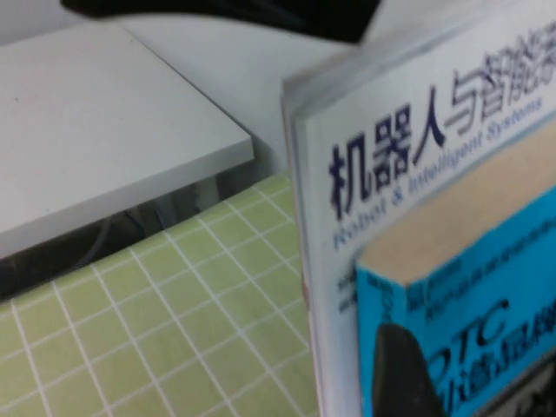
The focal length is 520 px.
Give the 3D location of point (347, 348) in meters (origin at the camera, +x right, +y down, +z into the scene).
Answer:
(0.031, 0.055, 0.214)

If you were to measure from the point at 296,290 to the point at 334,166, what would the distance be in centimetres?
28.8

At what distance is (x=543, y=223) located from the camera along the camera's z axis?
0.214m

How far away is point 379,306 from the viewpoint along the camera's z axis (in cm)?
19.2

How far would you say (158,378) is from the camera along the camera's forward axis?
392 mm

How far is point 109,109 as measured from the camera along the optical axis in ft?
2.256

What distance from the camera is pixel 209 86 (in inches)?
28.03

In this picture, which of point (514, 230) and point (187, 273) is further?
point (187, 273)

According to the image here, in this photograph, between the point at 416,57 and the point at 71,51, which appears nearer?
the point at 416,57

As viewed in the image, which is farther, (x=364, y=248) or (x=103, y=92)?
(x=103, y=92)

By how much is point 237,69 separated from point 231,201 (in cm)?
18.6

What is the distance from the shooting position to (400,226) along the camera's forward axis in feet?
0.645

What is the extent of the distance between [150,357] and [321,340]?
23.9 cm

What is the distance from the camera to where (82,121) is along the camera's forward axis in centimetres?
66.9

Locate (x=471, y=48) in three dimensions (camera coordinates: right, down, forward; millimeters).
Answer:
(68, -57, 180)

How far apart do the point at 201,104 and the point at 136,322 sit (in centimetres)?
33.7

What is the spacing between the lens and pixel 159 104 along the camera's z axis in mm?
686

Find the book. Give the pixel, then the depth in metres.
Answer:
(391, 148), 0.179 metres
